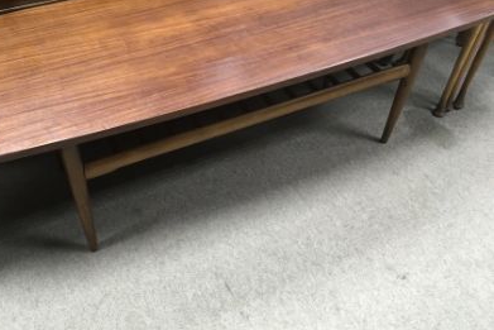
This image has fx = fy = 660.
[request] Depth reading at the furniture foot at (80, 192)? A rough figure will do. Spell it out.
[reply] One hundred ninety-seven centimetres.
[request] Estimate the distance from the camera to the spot at pixel (315, 32). A rough figure will do. Spell it out.
[reply] Two hundred two centimetres.
[request] Compare the spot at pixel (196, 218) with the spot at pixel (43, 137): which one is closer to the camera?
[reply] The spot at pixel (43, 137).
[request] how far away is the spot at pixel (488, 95) from the camera in this shot
A rough figure will do. Spell it out.
[reply] Two hundred seventy-four centimetres.
[request] Calculate the distance from the spot at pixel (196, 218) to the furniture foot at (80, 192). A rough figure will do. Spell it out.
[reply] Forty-seven centimetres.
